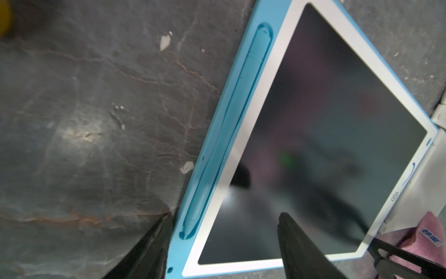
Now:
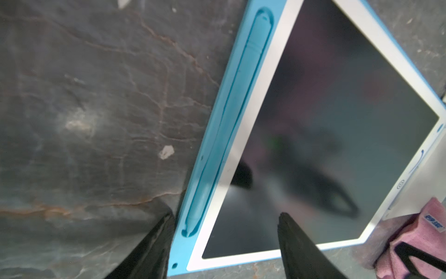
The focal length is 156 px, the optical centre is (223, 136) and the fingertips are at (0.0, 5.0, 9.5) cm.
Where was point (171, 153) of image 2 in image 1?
[191, 168]
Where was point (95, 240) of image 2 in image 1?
[118, 248]
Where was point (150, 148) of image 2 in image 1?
[174, 164]
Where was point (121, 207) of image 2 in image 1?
[144, 218]
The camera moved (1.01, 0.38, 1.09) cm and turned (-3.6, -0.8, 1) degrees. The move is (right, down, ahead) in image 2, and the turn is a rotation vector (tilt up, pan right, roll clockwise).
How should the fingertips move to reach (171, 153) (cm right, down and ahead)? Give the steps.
Match in image 1: (191, 168)
Lens distortion: small
With the camera's turn undone = (191, 168) rotated by (3.6, 0.8, -1) degrees = (194, 158)
Disparity in x = 194 - 171 = 23 px
Pixels from centre = 194 - 223 = -29 px
Depth = (focal length · move right - pixels from centre · move ahead) / disparity = (156 · 1.01 - (-29) · 1.09) / 23 = (157.56 - (-31.61)) / 23 = 189.17 / 23 = 8.2 cm
Right of the camera = (x - centre x) · depth / focal length = (171 - 223) · 8.2 / 156 = -2.7 cm
Down from the camera = (y - centre y) · depth / focal length = (153 - 136) · 8.2 / 156 = 0.9 cm
From the fingertips = (right, down, depth) - fingertips = (-2.7, 0.9, 8.2) - (0.0, 5.0, 9.5) = (-2.7, -4.1, -1.3) cm
Would closing now pinch that exact spot? no
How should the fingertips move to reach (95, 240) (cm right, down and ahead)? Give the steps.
Match in image 1: (118, 248)
Lens distortion: small
With the camera's turn undone = (118, 248) rotated by (3.6, 0.8, -1) degrees = (127, 235)
Disparity in x = 127 - 95 = 32 px
Pixels from centre = 127 - 223 = -96 px
Depth = (focal length · move right - pixels from centre · move ahead) / disparity = (156 · 1.01 - (-96) · 1.09) / 32 = (157.56 - (-104.64)) / 32 = 262.2 / 32 = 8.2 cm
Right of the camera ≈ -6.8 cm
Down from the camera ≈ 5.2 cm
From the fingertips = (right, down, depth) - fingertips = (-6.8, 5.2, 8.2) - (0.0, 5.0, 9.5) = (-6.8, 0.2, -1.3) cm
Would closing now pinch that exact spot? no
